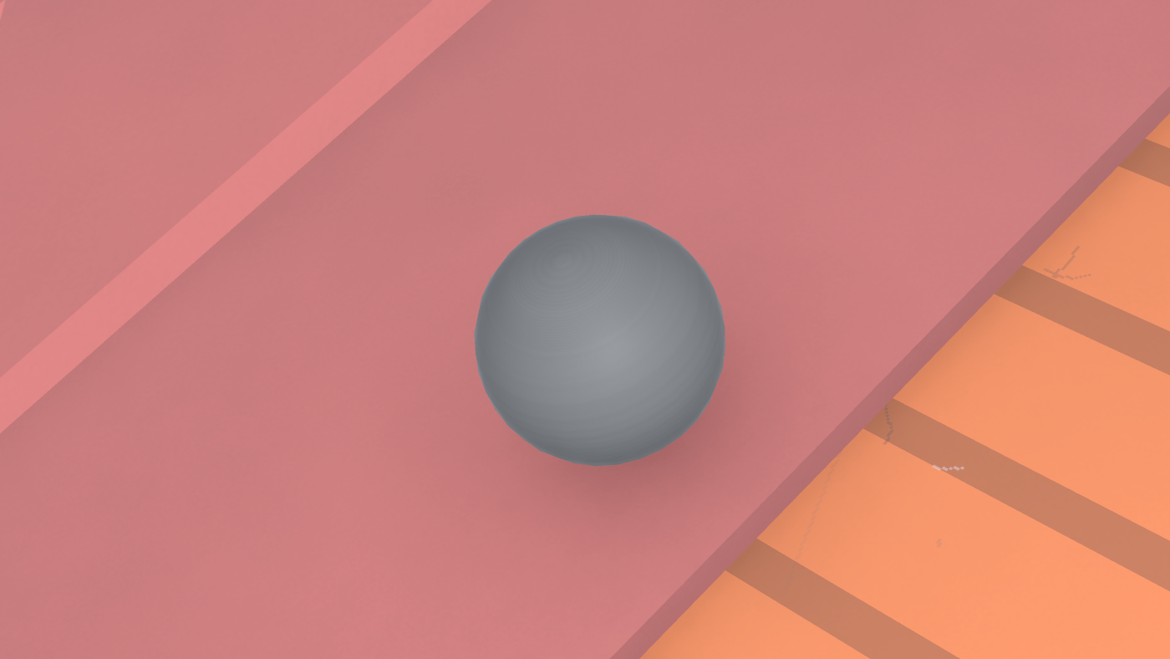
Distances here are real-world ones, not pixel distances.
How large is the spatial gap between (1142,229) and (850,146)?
0.193 ft

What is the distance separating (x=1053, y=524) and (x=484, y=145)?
0.498 ft

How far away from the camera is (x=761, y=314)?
40.8 centimetres

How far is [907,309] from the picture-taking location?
398 mm

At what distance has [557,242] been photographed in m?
0.37

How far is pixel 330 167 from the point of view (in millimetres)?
469

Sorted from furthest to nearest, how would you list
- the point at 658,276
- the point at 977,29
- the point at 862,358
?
1. the point at 977,29
2. the point at 862,358
3. the point at 658,276

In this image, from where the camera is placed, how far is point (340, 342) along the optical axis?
0.44 meters

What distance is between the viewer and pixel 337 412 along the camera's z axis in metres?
0.42

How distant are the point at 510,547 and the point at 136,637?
0.07m

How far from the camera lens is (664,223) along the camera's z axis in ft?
1.41

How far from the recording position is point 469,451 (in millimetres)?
408

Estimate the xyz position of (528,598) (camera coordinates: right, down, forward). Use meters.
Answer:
(-0.010, 0.047, 0.383)

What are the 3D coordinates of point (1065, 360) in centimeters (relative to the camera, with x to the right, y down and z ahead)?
(8.5, 0.5, 38.9)

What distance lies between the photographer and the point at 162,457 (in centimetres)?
43.0

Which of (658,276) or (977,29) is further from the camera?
(977,29)

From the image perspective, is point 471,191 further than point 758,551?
Yes

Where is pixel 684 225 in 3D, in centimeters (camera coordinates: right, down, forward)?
(1.9, -2.0, 42.8)

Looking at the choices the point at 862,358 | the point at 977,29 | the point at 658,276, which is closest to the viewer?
the point at 658,276

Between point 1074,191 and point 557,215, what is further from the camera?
point 557,215

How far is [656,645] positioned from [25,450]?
0.14m

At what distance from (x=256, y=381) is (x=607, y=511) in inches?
3.37

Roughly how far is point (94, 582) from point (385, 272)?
84mm
